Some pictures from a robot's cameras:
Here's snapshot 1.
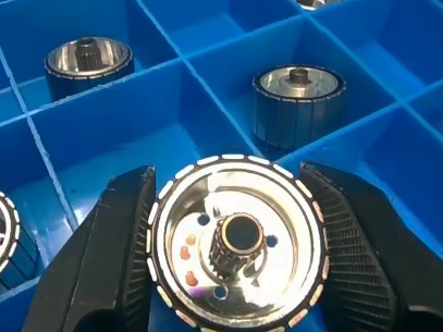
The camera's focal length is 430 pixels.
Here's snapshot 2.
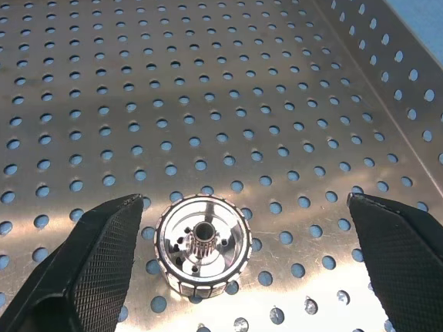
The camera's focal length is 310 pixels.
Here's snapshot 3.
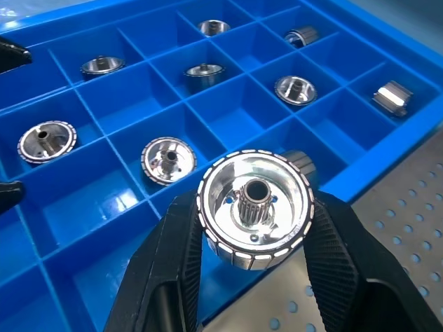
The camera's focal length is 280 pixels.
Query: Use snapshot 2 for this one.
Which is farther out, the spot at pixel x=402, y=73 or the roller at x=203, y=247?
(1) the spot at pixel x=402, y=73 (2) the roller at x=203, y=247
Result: (1) the spot at pixel x=402, y=73
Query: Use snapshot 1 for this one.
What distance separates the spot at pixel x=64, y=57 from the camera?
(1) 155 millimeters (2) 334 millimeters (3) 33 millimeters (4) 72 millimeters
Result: (1) 155 millimeters
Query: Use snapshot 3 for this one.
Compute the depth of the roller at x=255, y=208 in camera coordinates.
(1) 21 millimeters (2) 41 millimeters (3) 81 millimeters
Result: (3) 81 millimeters
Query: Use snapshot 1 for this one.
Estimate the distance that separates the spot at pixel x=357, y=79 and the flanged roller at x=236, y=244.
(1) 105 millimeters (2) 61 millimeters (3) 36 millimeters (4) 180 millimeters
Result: (1) 105 millimeters
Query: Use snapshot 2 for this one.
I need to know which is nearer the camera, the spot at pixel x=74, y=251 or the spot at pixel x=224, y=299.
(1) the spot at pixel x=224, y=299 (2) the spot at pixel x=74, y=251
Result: (2) the spot at pixel x=74, y=251
